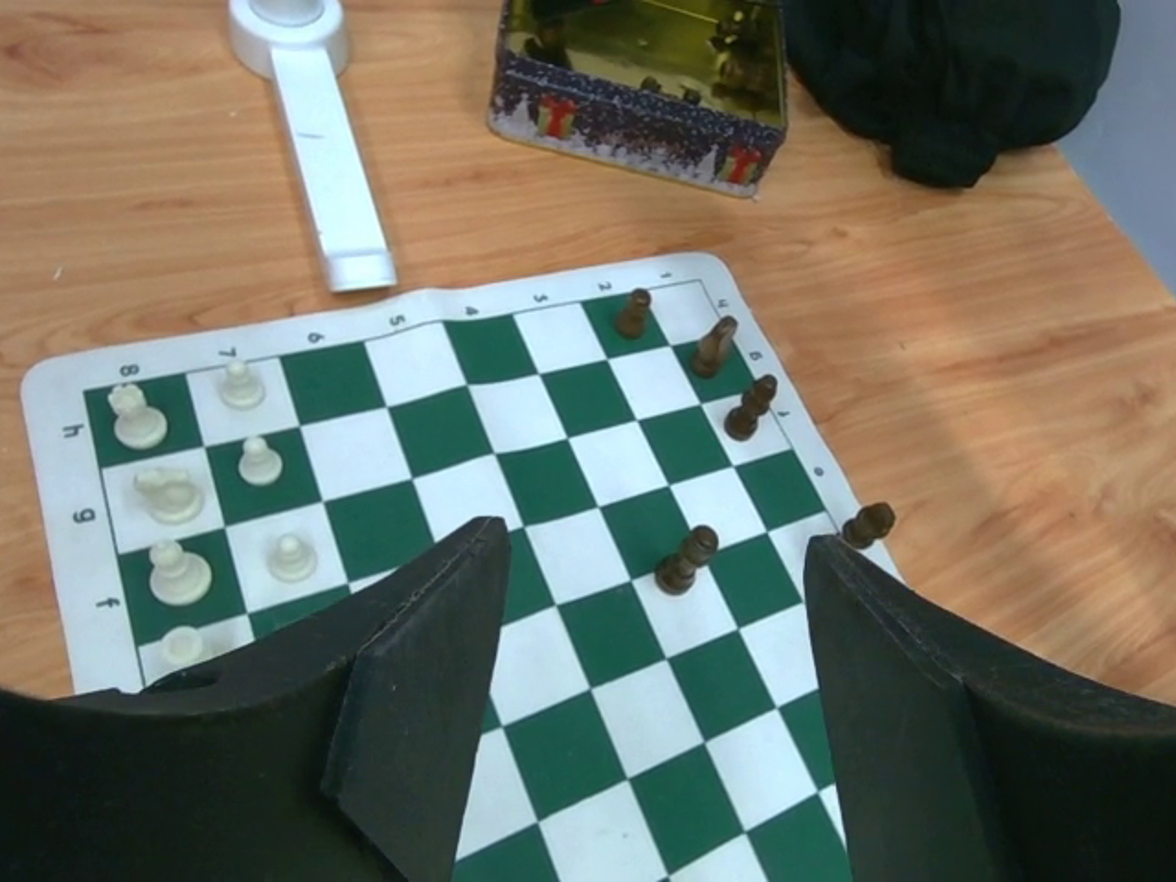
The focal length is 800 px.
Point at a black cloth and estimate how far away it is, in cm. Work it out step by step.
Position in the image: (961, 81)
Edges: (813, 93), (1096, 93)
Size in pixels = 1096 - 813 = 283 px
Real size: about 18.7 cm
Distance from the camera = focal length * real size / size in pixels = 800 * 18.7 / 283 = 52.9 cm
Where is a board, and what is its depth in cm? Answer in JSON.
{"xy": [463, 403], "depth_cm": 36.5}
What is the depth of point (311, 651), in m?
0.08
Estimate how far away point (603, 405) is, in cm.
38.8
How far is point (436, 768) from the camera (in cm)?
10.4
